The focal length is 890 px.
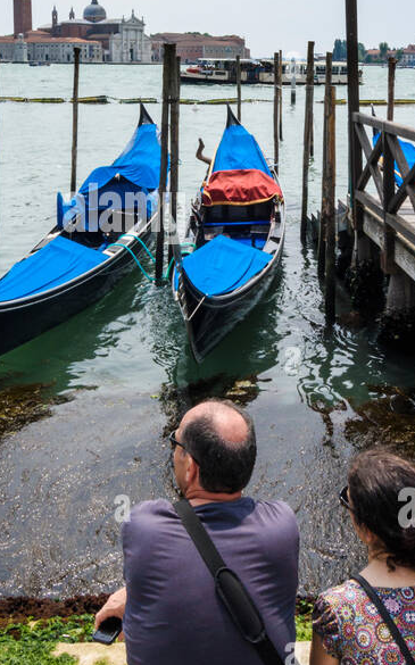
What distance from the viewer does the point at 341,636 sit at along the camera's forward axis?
7.37 ft

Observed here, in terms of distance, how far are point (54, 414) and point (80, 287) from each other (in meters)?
2.62

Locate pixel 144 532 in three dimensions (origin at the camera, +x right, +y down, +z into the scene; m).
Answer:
(-0.16, 0.49, 2.22)

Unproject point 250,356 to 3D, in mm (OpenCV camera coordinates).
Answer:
(464, 251, 10001)

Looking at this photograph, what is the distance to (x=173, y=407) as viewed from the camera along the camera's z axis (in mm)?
8440

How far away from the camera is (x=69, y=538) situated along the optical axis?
5.90 meters

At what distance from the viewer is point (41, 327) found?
9760 mm

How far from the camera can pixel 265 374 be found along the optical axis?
9.41m

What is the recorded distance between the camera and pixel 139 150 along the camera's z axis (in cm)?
1710

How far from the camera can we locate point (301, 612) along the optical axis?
4754 mm

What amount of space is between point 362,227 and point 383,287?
3.78ft

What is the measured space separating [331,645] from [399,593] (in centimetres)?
21

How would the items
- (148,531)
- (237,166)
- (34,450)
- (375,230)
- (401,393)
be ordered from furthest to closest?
(237,166)
(375,230)
(401,393)
(34,450)
(148,531)

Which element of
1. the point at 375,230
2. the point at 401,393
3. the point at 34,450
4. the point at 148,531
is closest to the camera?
the point at 148,531

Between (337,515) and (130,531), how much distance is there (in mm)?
4272

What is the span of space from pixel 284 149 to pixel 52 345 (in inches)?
1089

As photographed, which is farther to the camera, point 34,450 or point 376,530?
point 34,450

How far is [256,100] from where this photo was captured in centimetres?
6560

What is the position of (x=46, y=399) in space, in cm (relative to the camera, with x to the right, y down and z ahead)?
(-155, 64, 849)

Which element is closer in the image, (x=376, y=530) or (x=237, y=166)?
(x=376, y=530)

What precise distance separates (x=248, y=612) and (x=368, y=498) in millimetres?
403

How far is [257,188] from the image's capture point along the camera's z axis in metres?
13.4

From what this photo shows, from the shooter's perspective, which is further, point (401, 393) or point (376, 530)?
point (401, 393)
